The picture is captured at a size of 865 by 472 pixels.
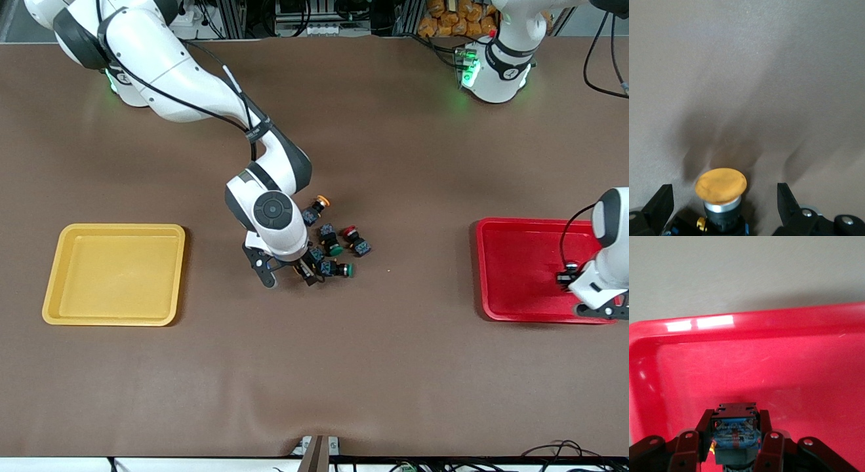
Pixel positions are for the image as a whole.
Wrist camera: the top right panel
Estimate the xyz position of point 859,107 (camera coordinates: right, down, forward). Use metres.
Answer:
(0.088, -0.008, 0.152)

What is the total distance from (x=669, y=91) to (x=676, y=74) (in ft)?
0.05

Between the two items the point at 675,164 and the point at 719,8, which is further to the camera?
the point at 675,164

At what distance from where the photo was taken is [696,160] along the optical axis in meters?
0.16

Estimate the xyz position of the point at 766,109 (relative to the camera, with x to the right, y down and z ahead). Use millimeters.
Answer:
(15, -7, 151)

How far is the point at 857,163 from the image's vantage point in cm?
16.0

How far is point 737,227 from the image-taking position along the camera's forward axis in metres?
0.14

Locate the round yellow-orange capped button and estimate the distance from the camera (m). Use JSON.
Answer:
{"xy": [721, 187], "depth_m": 0.135}

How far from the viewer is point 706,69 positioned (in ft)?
0.47

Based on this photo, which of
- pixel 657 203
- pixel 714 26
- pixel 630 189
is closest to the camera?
pixel 657 203

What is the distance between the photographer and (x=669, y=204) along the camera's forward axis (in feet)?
0.45

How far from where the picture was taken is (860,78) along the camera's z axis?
0.485 ft

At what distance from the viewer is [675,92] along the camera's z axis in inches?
5.80

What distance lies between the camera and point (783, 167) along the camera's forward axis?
0.16 metres

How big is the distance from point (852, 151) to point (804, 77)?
72mm

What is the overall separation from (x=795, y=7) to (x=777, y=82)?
0.180 feet

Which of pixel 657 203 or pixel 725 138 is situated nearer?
pixel 657 203

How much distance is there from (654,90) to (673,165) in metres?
0.06
